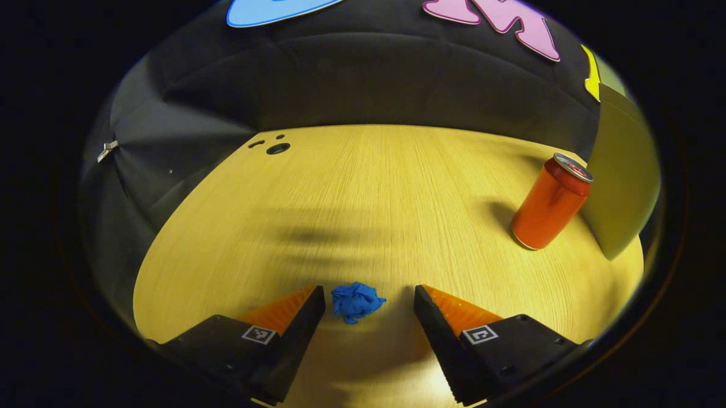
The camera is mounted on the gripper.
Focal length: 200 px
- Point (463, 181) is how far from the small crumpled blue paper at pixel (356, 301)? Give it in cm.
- 24.4 cm
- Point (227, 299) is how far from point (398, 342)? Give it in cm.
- 16.9 cm
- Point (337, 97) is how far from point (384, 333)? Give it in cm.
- 44.5 cm
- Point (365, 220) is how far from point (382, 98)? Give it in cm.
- 30.5 cm
